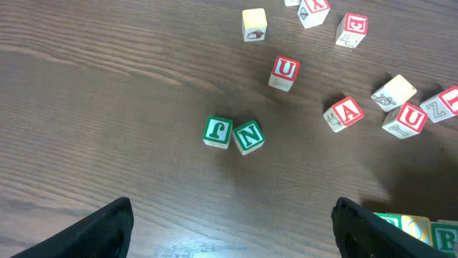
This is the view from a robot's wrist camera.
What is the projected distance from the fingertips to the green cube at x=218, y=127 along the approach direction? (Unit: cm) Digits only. 17.5
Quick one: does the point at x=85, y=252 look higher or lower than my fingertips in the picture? lower
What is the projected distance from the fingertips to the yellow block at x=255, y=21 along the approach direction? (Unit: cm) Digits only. 27.3
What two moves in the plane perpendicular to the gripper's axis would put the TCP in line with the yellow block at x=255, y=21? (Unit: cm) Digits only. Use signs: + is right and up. [3.3, 6.6]
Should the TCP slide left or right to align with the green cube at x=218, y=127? left
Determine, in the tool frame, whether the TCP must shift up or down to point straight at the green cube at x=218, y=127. down
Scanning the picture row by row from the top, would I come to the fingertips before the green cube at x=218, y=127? no
